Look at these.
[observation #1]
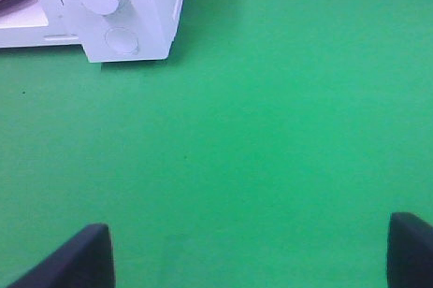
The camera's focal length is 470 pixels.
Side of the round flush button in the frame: left.
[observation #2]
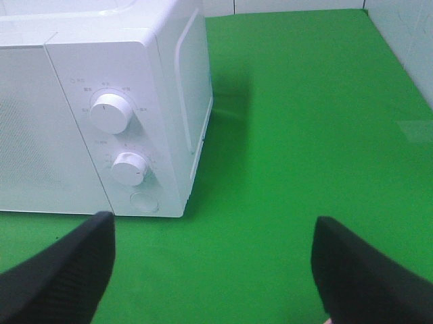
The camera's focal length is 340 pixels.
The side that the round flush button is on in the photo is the left.
